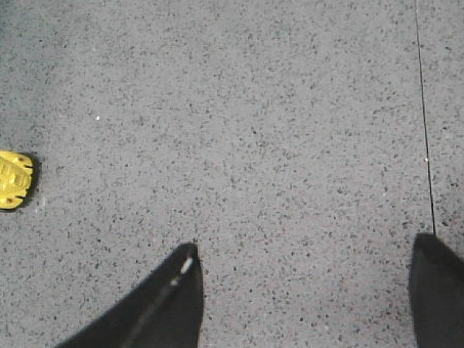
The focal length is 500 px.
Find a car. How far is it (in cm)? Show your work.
Position in the image: (4, 170)
Edges: (6, 150), (6, 209)
Size in pixels = 209 − 150 = 59 px
Actual size ≈ 4.6 cm
Depth = focal length × actual size ÷ size in pixels = 500 × 4.6 ÷ 59 = 39.0 cm
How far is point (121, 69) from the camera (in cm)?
42.4
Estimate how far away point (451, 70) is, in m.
0.335
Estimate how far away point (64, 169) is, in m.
0.403
